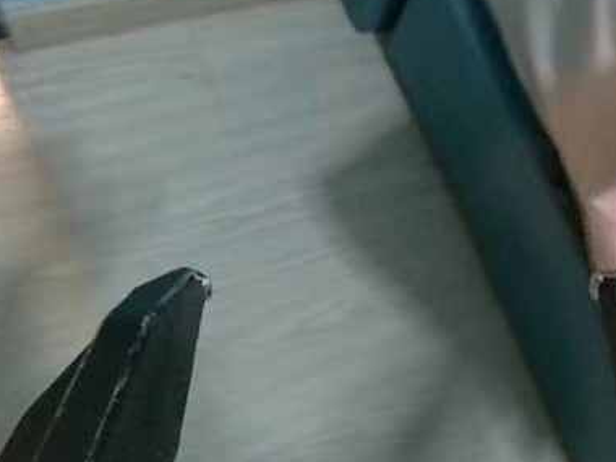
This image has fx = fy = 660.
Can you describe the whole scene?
A pale grey surface with faint streaks fills most of the view, with soft shadows across it. A dark teal bar runs diagonally down the right side, with something pale and pinkish beyond it. A black, pointed gripper finger with worn edges reaches in from the lower left, and part of another dark tip shows at the right edge.
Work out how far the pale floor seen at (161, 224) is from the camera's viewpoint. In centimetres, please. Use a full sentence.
The z-distance from the camera to the pale floor seen at (161, 224) is 81.2 cm.
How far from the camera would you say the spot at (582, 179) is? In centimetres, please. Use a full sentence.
The depth of the spot at (582, 179) is 60.7 cm.
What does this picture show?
It shows a pale, faintly grained surface with a dark teal bar along the right side and a black pointed gripper finger at the lower left.
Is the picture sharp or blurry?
It is mostly blurry, though the dark finger in front is somewhat clearer.
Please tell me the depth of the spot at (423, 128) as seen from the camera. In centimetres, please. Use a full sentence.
The spot at (423, 128) appears at a camera distance of 91.7 cm.
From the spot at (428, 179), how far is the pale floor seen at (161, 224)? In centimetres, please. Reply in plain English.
Straight-line distance, the spot at (428, 179) to the pale floor seen at (161, 224): 35.5 cm.
